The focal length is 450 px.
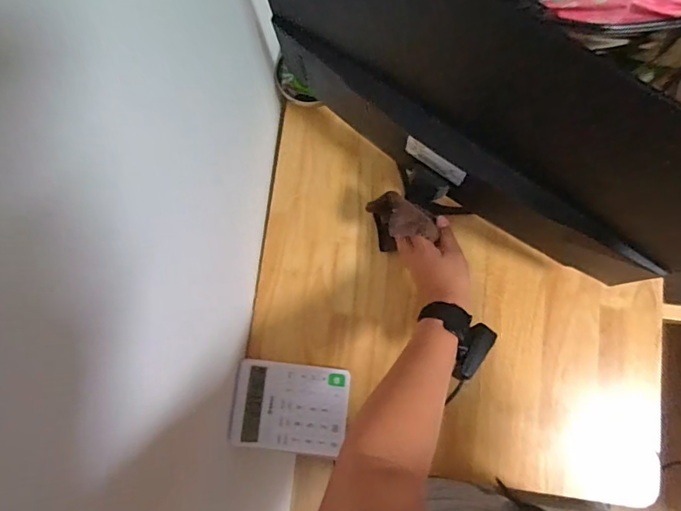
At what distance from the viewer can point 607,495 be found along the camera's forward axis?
61.7 centimetres

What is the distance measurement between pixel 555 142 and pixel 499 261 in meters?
0.246

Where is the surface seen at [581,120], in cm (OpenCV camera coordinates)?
(24.4, -13.6, 45.8)

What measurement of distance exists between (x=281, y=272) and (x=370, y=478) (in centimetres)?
39.4

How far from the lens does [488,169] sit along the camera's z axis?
1.721 ft

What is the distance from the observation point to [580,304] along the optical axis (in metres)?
0.671

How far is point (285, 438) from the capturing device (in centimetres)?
65.1

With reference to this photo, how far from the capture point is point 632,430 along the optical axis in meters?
0.632

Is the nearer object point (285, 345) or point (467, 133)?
point (467, 133)

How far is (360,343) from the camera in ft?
2.247

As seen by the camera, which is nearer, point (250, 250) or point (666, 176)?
point (666, 176)

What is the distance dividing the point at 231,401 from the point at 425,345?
0.305 metres

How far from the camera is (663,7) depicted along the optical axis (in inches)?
20.24

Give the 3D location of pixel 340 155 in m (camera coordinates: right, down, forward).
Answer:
(0.000, -0.165, 0.745)

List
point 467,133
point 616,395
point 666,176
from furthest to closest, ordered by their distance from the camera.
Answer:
point 616,395 > point 467,133 > point 666,176

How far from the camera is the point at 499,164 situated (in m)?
0.518

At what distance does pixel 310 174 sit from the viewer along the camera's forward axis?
2.425ft

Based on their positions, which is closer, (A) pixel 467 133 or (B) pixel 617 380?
(A) pixel 467 133

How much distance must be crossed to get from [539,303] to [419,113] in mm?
348

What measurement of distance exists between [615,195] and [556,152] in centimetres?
7.3

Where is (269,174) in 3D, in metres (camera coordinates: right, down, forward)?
(-0.113, -0.130, 0.724)

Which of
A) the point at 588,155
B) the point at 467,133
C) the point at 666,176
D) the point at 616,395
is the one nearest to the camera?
the point at 666,176

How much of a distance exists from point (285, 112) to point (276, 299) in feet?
1.026
